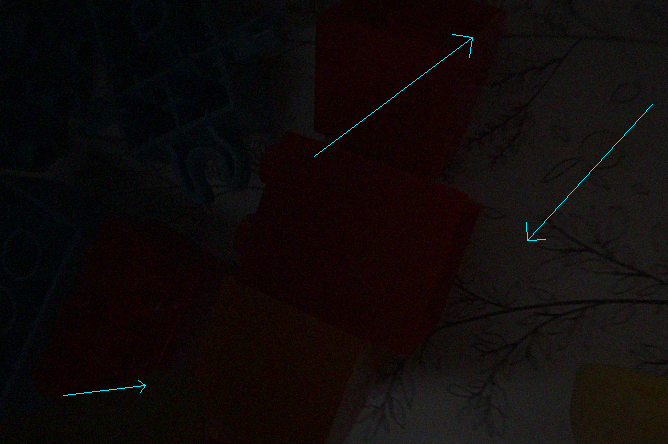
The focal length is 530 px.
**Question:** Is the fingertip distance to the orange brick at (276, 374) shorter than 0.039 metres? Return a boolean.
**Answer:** True

